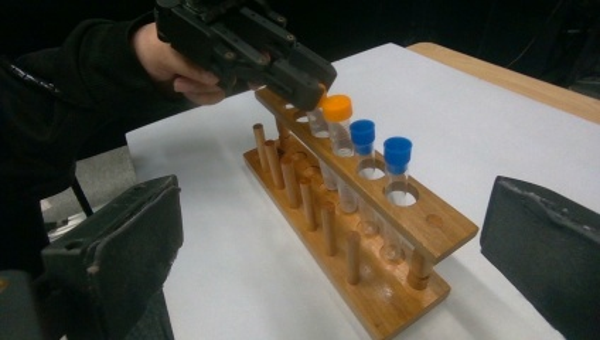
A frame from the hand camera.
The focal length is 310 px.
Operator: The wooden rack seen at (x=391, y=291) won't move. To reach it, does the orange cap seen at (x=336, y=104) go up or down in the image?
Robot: down
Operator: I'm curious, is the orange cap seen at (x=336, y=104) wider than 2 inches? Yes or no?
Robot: no
